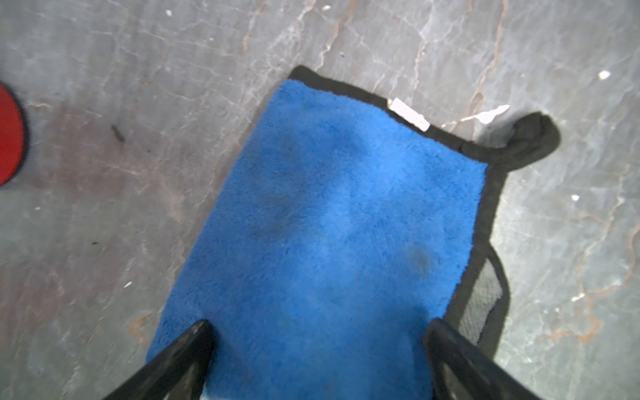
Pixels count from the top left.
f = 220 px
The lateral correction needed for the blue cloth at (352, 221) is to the right.
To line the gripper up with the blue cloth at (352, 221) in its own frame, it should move 15 mm right and 36 mm up.
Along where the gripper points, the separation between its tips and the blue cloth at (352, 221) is 22 mm.
